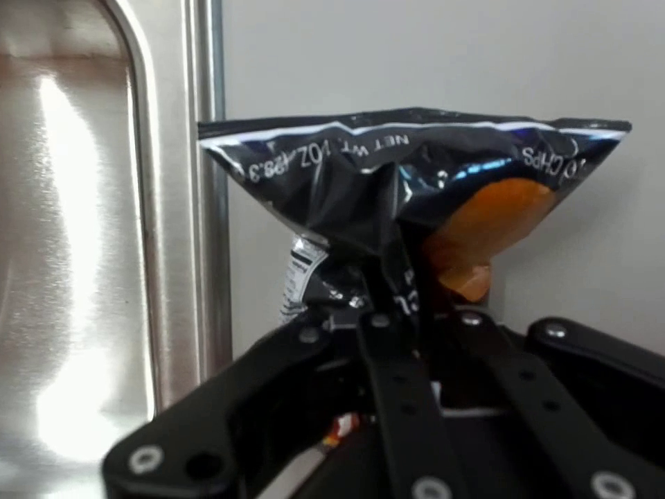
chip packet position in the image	<424, 177>
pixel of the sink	<7, 208>
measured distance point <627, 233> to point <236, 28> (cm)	22.6
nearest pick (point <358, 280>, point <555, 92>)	point <358, 280>
